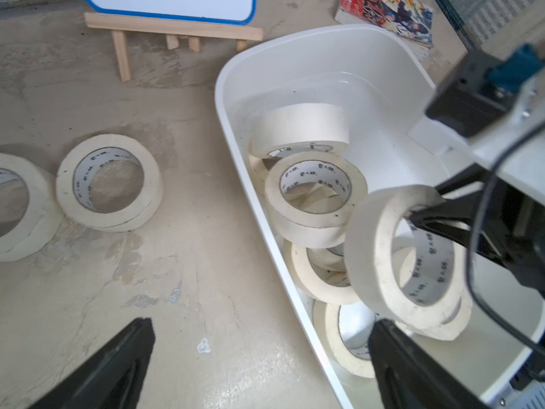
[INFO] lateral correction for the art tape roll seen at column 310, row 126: right
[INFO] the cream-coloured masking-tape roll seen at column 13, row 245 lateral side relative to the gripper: left
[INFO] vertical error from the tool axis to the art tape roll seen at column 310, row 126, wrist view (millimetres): up by 44
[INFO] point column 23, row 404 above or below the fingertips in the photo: below
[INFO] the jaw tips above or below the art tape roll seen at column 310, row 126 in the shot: below
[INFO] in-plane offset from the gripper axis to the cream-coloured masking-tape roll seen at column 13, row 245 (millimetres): left by 268; down by 66
